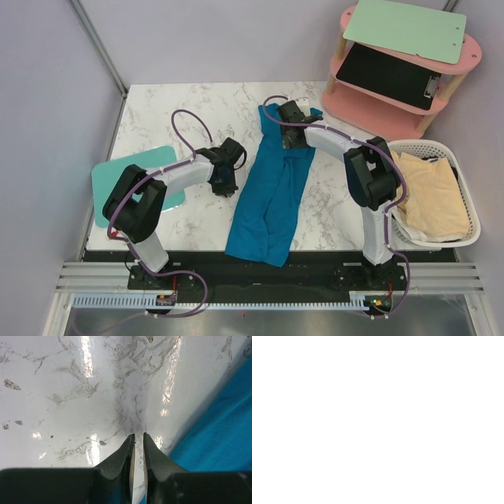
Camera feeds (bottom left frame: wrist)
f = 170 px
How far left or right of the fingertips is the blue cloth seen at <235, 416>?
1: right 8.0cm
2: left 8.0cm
1
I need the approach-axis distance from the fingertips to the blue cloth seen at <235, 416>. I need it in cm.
0.9cm
